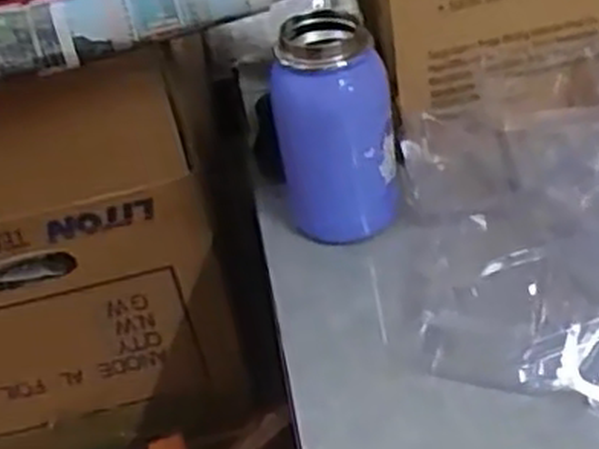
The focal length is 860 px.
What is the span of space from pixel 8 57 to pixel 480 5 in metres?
0.303

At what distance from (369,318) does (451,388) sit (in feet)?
0.243

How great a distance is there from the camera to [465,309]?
19.67 inches

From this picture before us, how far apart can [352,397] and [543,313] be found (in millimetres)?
120

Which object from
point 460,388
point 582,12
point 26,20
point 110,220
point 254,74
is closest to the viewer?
point 460,388

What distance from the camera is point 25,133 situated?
650 mm

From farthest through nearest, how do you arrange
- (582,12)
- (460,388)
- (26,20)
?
(582,12) > (26,20) > (460,388)

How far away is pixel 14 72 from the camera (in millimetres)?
524

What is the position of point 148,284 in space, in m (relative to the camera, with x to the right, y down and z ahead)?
(-0.128, 0.052, 0.758)

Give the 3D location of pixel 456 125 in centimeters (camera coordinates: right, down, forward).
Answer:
(11.1, -7.0, 59.8)

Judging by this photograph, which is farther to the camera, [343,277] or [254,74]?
[254,74]

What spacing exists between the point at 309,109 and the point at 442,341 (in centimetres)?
16.2

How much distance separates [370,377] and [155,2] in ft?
0.871

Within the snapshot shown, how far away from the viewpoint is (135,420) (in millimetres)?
857

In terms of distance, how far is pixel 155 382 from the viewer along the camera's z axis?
834 mm

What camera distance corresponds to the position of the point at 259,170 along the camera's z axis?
2.162 feet

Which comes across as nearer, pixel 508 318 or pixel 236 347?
pixel 508 318

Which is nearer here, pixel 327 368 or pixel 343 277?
pixel 327 368

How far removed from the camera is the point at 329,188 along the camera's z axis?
1.862 feet

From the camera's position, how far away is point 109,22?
52.7 cm

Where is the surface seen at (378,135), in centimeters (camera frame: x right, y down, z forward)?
(5.0, -5.6, 53.6)

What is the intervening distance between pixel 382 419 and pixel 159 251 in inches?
12.91

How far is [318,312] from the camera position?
0.538 metres
